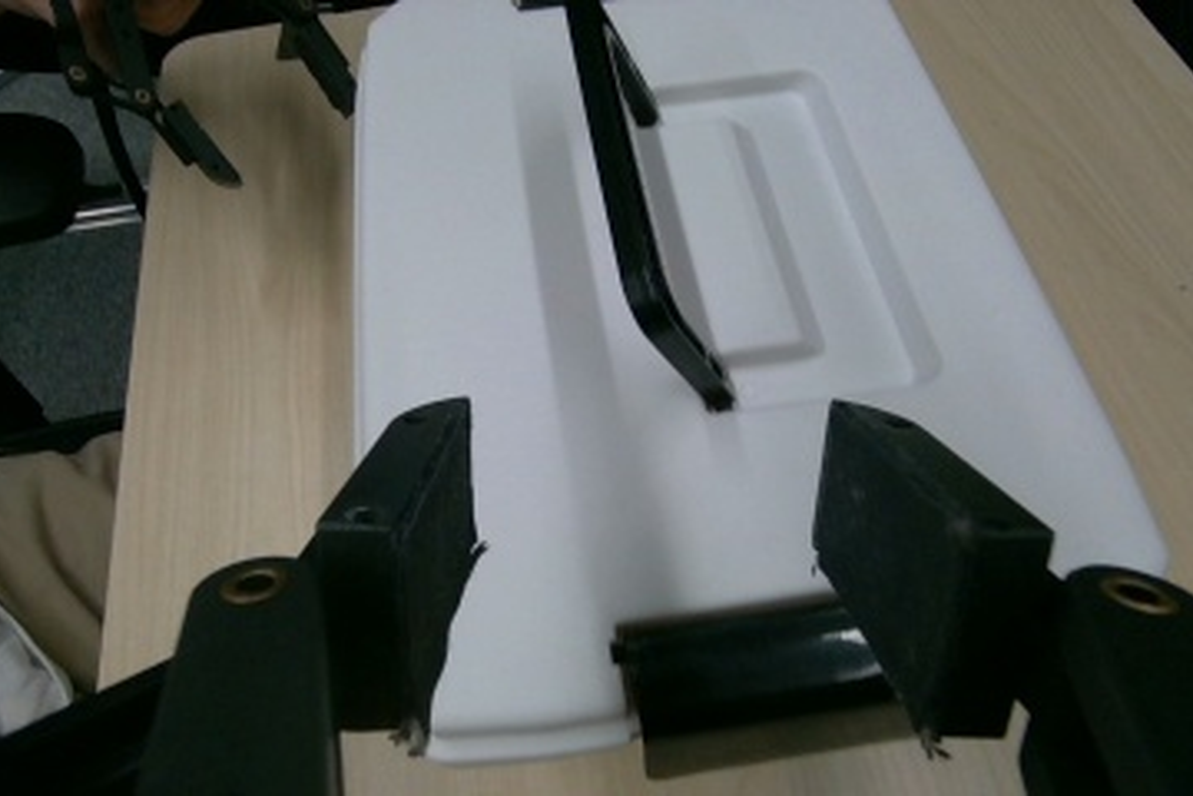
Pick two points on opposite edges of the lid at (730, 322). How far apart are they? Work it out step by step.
Real size ≈ 17.7 cm
Opposite edges: (356, 408), (1021, 256)
Size in the image = √((1021 - 356)² + (408 - 256)²) = 682 px
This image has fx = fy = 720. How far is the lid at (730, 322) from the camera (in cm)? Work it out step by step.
Distance from the camera = focal length × real size / size in the image = 720 × 17.7 / 682 = 18.7 cm
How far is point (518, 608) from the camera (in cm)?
15.2
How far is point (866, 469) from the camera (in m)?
0.088
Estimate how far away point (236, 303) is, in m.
0.369
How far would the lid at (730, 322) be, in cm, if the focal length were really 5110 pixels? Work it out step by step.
Distance from the camera = focal length × real size / size in the image = 5110 × 17.7 / 682 = 132.6 cm
